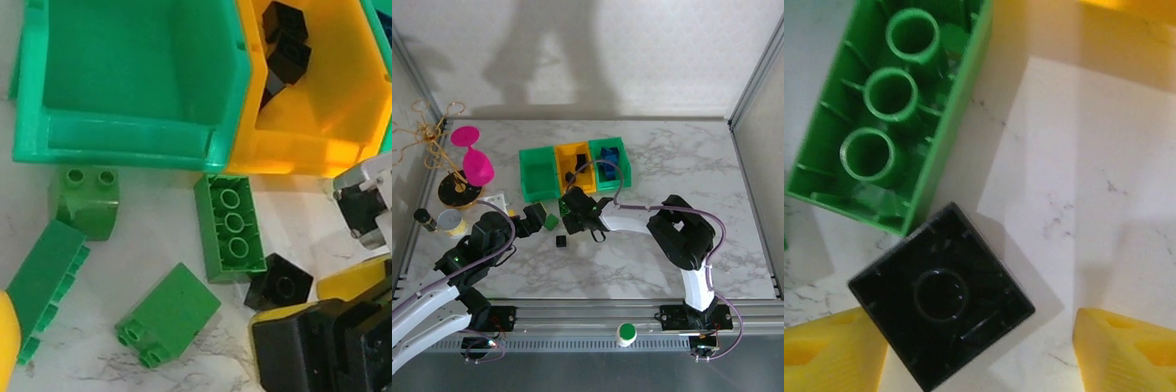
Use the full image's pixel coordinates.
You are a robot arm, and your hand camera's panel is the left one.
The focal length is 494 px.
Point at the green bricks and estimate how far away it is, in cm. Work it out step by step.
Location: (169, 316)
Endpoints: (137, 350), (203, 284)
Size in the image = sqrt((203 - 137)^2 + (350 - 284)^2) = 93 px
Real size: about 4.8 cm
Depth = focal length * real size / size in the image = 494 * 4.8 / 93 = 25.5 cm
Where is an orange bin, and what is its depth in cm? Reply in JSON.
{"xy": [285, 150], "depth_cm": 32.4}
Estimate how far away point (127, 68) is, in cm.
34.1
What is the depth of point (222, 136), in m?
0.296
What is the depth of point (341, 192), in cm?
23.9
